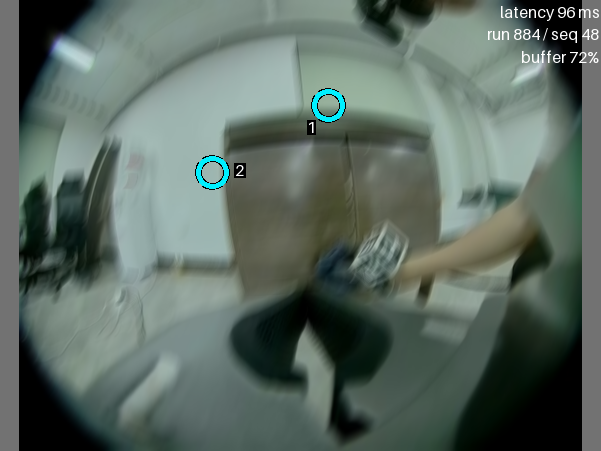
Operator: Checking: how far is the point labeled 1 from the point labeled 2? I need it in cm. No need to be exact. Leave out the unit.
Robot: 117
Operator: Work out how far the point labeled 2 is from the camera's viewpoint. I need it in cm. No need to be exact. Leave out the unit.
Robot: 87
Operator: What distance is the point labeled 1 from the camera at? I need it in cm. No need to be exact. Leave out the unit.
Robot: 97
